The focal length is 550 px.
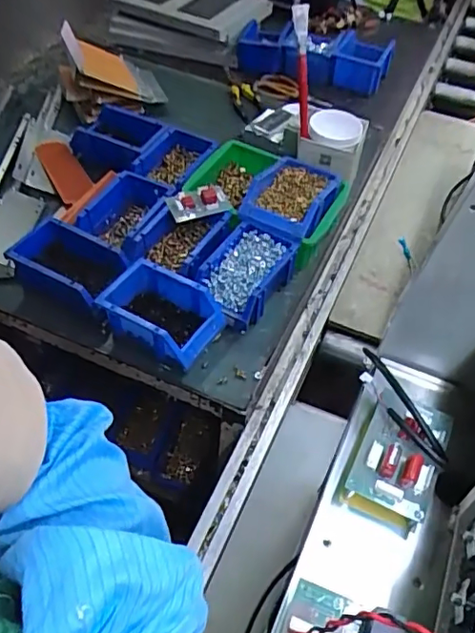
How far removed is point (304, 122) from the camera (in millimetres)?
905

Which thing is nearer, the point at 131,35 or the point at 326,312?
the point at 326,312

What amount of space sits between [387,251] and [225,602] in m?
0.633

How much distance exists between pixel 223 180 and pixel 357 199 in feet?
0.797

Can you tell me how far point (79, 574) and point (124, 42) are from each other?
4.186 ft

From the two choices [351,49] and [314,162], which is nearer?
[314,162]

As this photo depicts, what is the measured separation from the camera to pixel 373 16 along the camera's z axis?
1437 millimetres

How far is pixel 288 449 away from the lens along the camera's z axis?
2.359 feet

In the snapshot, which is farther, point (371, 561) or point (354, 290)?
point (354, 290)

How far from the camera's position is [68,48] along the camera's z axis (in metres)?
1.085

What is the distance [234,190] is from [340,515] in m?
0.680

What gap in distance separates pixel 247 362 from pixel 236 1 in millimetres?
937

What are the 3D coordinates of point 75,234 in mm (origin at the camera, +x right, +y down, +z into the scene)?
(-238, -119, 834)

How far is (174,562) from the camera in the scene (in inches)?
10.08

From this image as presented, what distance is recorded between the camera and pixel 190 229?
0.903m

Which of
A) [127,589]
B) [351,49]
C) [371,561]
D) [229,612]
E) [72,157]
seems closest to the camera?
[127,589]

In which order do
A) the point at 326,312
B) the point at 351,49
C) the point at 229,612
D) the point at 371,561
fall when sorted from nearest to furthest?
the point at 371,561, the point at 229,612, the point at 326,312, the point at 351,49

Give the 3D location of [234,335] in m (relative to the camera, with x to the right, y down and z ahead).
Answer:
(-0.005, 0.028, 0.818)

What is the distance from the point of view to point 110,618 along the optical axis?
0.234 m

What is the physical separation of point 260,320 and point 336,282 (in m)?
0.170

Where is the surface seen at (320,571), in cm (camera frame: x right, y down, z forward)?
(5.7, 17.6, 37.3)

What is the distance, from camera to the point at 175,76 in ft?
3.735

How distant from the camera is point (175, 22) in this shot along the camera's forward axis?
1.174 m
